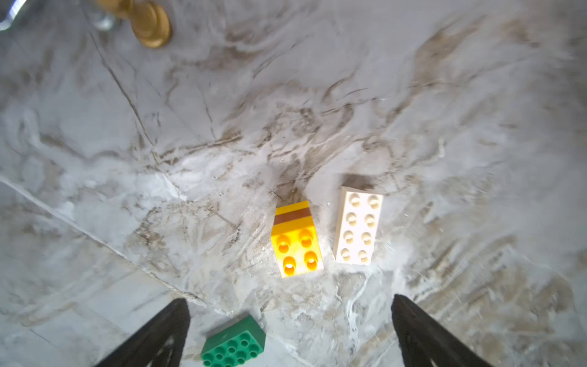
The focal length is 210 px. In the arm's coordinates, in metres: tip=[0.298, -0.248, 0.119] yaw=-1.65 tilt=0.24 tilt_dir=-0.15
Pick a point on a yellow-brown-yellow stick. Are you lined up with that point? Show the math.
Yellow-brown-yellow stick: pixel (297, 239)
Spot straight below the gripper: (288, 249)
Error right in the image ≈ 0.007 m
Error up in the image ≈ 0.007 m
Image right, in the arm's axes = (cos(yaw), sin(yaw)) = (cos(-1.65), sin(-1.65)) = (-0.079, -0.997)
Image up, in the arm's axes = (-sin(yaw), cos(yaw)) = (0.997, -0.079)
Move = error right × image right + error up × image up = 0.007 × (-0.079, -0.997) + 0.007 × (0.997, -0.079) = (0.006, -0.008) m
Target = tip + move = (0.298, -0.248) + (0.006, -0.008) = (0.304, -0.256) m
Distance to move = √(0.006² + (-0.008)²) = 0.010 m
Lined up (within 0.02 m)? 0.010 < 0.02, so yes
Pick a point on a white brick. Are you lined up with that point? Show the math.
White brick: pixel (359, 226)
Spot straight below the gripper: (288, 249)
Error right in the image ≈ 0.063 m
Error up in the image ≈ 0.000 m
Image right, in the arm's axes = (cos(yaw), sin(yaw)) = (cos(-1.65), sin(-1.65)) = (-0.079, -0.997)
Image up, in the arm's axes = (-sin(yaw), cos(yaw)) = (0.997, -0.079)
Move = error right × image right + error up × image up = 0.063 × (-0.079, -0.997) + 0.000 × (0.997, -0.079) = (-0.005, -0.063) m
Target = tip + move = (0.298, -0.248) + (-0.005, -0.063) = (0.293, -0.311) m
Distance to move = √((-0.005)² + (-0.063)²) = 0.063 m
Lined up (within 0.02 m)? 0.063 ≥ 0.02, so no
